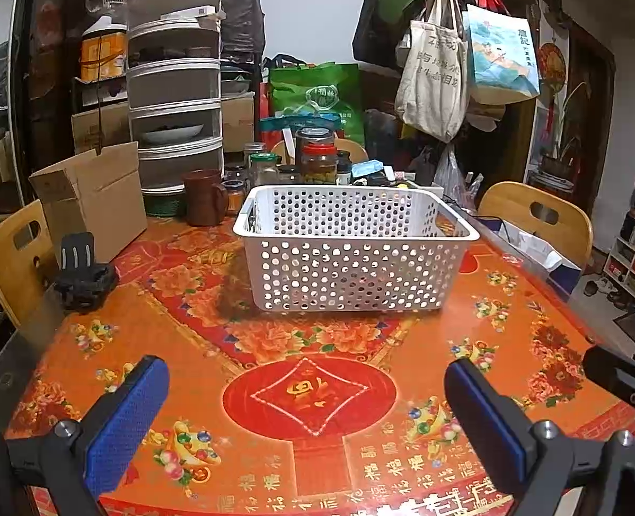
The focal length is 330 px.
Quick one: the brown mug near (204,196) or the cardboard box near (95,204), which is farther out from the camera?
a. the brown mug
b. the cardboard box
a. the brown mug

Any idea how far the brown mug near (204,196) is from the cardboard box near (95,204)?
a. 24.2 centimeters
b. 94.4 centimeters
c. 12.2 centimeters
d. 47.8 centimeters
a. 24.2 centimeters

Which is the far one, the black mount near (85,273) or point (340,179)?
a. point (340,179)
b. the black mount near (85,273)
a. point (340,179)

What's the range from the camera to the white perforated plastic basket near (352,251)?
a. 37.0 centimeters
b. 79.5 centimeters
a. 37.0 centimeters

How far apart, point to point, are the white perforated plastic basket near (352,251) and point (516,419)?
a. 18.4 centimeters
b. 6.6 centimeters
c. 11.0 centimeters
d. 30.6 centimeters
d. 30.6 centimeters

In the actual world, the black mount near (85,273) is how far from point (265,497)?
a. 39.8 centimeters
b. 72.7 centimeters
a. 39.8 centimeters

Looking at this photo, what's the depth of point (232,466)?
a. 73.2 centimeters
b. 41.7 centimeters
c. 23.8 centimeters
c. 23.8 centimeters

